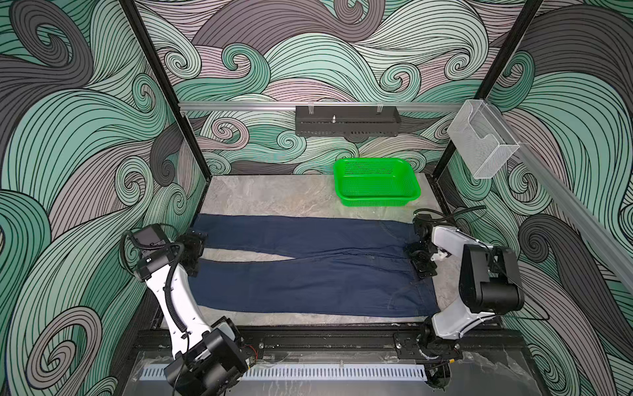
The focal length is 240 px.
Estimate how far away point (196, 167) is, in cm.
118.2
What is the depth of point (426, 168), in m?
1.274
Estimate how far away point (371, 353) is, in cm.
73.5
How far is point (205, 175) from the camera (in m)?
1.260
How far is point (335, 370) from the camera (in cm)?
71.2
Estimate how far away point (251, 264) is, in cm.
92.2
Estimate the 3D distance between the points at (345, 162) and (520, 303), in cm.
87.6
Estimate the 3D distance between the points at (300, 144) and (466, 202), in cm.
79.4
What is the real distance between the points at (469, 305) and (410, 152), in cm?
85.3
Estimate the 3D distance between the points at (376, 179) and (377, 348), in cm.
75.4
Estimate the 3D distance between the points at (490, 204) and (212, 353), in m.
1.026
